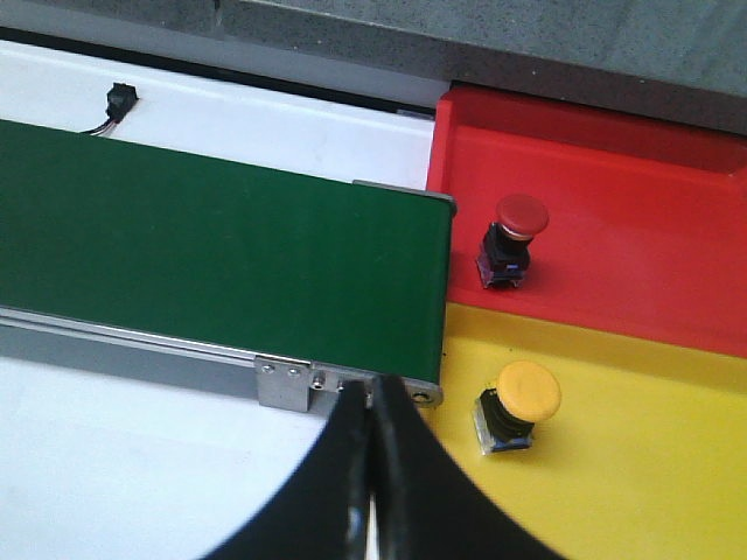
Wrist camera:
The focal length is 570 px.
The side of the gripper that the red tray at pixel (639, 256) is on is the right.
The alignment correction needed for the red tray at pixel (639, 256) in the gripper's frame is 0.227 m to the right and 0.096 m down.
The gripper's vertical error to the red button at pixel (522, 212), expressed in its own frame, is 0.038 m down.
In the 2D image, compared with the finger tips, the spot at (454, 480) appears lower.
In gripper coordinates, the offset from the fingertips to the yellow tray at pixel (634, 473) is 0.172 m to the right, 0.194 m down and 0.217 m forward.
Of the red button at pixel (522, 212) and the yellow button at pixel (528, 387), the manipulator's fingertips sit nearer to the yellow button.
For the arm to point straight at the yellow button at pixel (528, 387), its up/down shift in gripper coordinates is 0.113 m down.
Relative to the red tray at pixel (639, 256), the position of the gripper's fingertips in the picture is lower.
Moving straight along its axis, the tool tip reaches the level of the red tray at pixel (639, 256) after 0.375 m.
